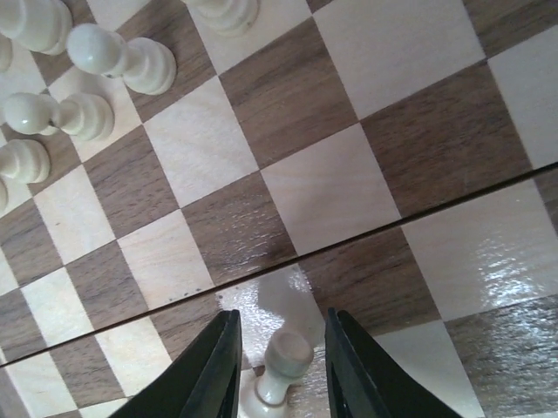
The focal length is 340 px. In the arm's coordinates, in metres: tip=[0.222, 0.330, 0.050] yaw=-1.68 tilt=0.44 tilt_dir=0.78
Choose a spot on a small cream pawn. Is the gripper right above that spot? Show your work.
Small cream pawn: pixel (23, 158)
Going straight down, the gripper lands at: (282, 331)
Gap right in the image ~ -0.096 m
Gap up in the image ~ 0.048 m
Image right, in the arm's axes = (cos(yaw), sin(yaw)) = (cos(-1.68), sin(-1.68)) = (-0.109, -0.994)
Image up, in the arm's axes = (-sin(yaw), cos(yaw)) = (0.994, -0.109)
Move = gap right * image right + gap up * image up = -0.096 * (-0.109, -0.994) + 0.048 * (0.994, -0.109) = (0.058, 0.090) m
Target = tip + move = (0.222, 0.330) + (0.058, 0.090) = (0.280, 0.420) m
Distance to move = sqrt(0.058**2 + 0.090**2) = 0.107 m
Lined up (within 0.02 m)? 0.107 >= 0.02, so no
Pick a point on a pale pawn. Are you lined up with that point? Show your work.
Pale pawn: pixel (144, 63)
Going straight down, the gripper lands at: (282, 331)
Gap right in the image ~ -0.039 m
Gap up in the image ~ 0.074 m
Image right, in the arm's axes = (cos(yaw), sin(yaw)) = (cos(-1.68), sin(-1.68)) = (-0.109, -0.994)
Image up, in the arm's axes = (-sin(yaw), cos(yaw)) = (0.994, -0.109)
Move = gap right * image right + gap up * image up = -0.039 * (-0.109, -0.994) + 0.074 * (0.994, -0.109) = (0.078, 0.031) m
Target = tip + move = (0.222, 0.330) + (0.078, 0.031) = (0.300, 0.361) m
Distance to move = sqrt(0.078**2 + 0.031**2) = 0.084 m
Lined up (within 0.02 m)? 0.084 >= 0.02, so no
